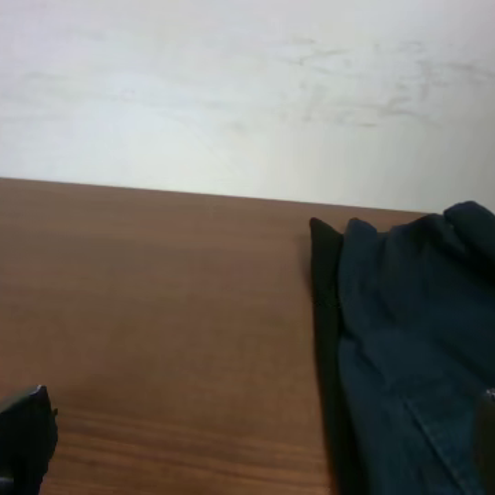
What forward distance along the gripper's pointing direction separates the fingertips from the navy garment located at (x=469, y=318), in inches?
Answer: 10.1 inches.
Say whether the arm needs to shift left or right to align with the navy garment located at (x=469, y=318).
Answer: Pretty sure it's right.
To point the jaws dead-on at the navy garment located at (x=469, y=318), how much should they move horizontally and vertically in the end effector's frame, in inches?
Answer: Shift 7.1 inches to the right and 5.8 inches down.
